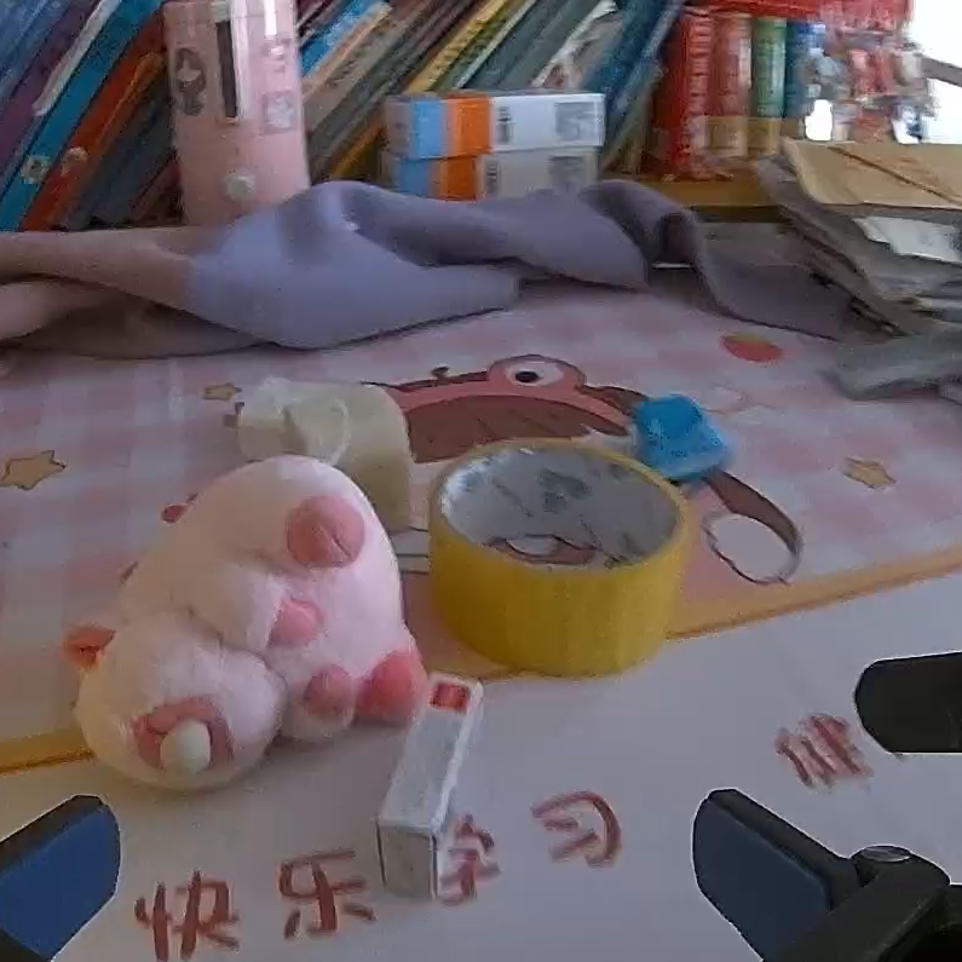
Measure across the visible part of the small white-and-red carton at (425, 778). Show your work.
Actual size ≈ 6.2 cm
Edge pixels: (398, 895), (449, 675)
Size in pixels = √((449 − 398)² + (895 − 675)²) = 226 px
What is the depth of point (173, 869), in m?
0.238
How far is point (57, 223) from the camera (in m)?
0.564
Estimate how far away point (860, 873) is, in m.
0.090
